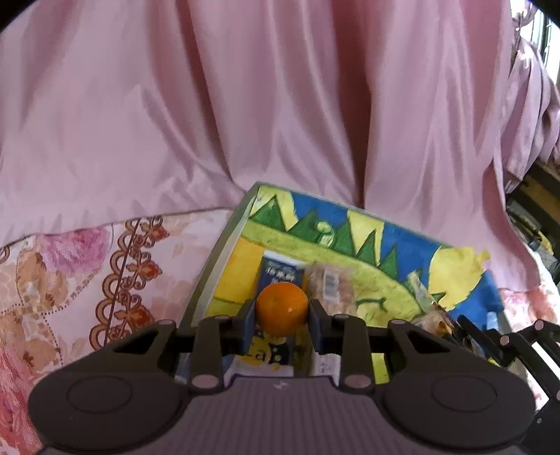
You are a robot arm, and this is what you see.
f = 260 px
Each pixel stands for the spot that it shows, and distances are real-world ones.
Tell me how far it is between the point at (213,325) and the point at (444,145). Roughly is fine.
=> 46 centimeters
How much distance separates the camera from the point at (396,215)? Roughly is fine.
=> 42 centimeters
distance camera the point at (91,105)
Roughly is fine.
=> 25 centimeters
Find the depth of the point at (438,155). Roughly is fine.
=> 38 centimeters
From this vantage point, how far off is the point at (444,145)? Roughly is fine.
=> 37 centimeters
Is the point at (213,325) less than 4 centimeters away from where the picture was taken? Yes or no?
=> No
